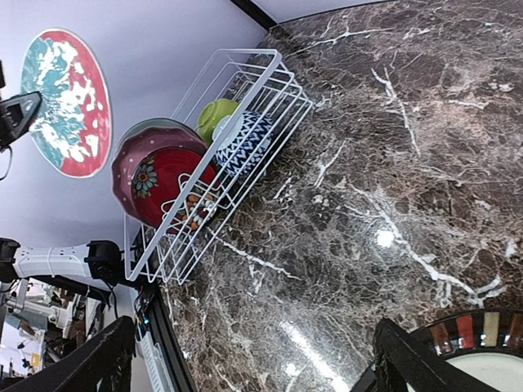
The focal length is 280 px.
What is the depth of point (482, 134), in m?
0.200
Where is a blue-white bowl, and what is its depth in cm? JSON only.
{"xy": [262, 131], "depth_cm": 40.5}
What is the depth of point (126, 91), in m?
0.653
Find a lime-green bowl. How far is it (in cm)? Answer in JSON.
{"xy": [222, 108], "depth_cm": 51.1}
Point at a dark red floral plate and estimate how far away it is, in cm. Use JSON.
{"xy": [167, 167], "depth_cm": 45.8}
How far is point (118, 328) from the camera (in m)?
0.082
